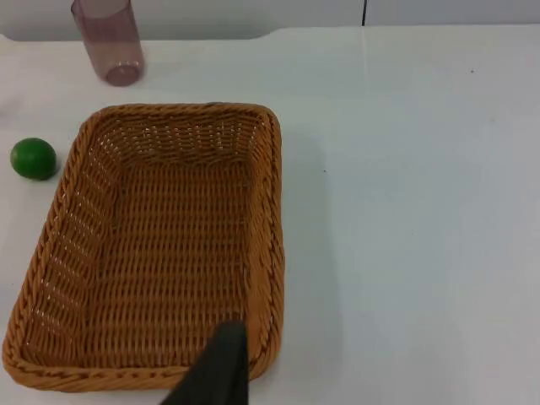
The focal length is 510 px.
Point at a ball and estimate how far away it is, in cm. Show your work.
Position in the image: (34, 159)
Endpoints: (33, 137), (33, 180)
Size in pixels = 180 - 137 = 43 px
True size: about 4.4 cm
Depth = focal length * true size / size in pixels = 510 * 4.4 / 43 = 52.2 cm
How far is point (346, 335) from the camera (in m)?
0.42
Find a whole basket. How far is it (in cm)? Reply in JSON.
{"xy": [161, 245], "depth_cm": 48.4}
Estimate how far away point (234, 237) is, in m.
0.49
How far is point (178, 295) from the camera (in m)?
0.45
